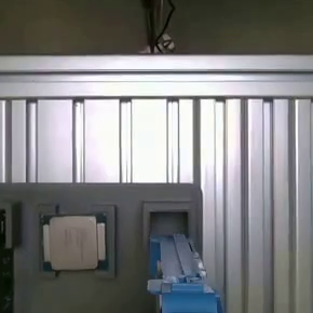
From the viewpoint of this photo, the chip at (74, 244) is 12.9 inches away.
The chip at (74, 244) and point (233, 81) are 7.3 inches apart.
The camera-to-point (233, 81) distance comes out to 14.1 inches.
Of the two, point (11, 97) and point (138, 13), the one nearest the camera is point (11, 97).
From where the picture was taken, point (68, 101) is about 14.0 inches away.
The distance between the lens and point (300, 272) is 13.7 inches.
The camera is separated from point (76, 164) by 13.9 inches.
